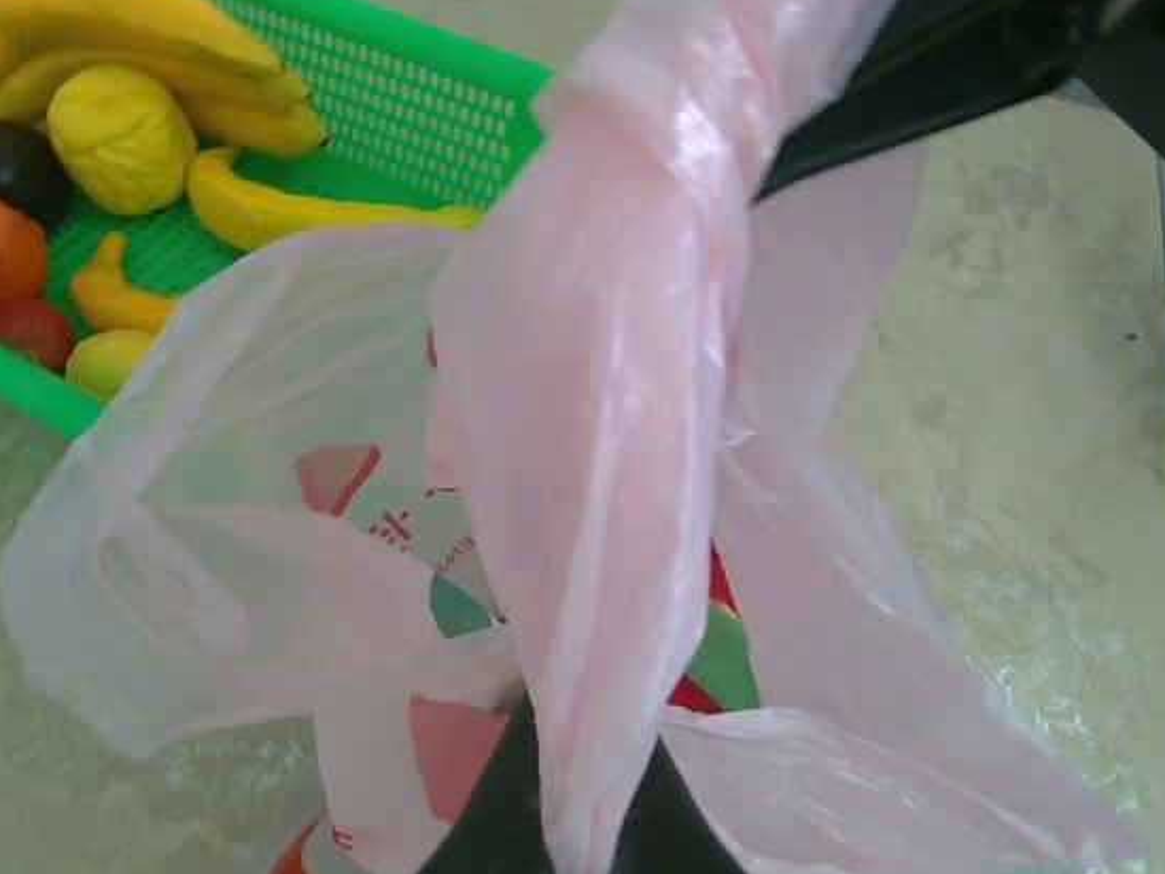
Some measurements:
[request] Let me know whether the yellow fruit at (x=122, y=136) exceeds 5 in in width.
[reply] No.
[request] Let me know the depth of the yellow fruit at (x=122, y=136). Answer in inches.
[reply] Its depth is about 16.3 in.
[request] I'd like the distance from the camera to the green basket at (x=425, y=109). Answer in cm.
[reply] Roughly 43.3 cm.
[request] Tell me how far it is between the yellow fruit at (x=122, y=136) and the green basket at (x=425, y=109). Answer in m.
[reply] approx 0.153 m
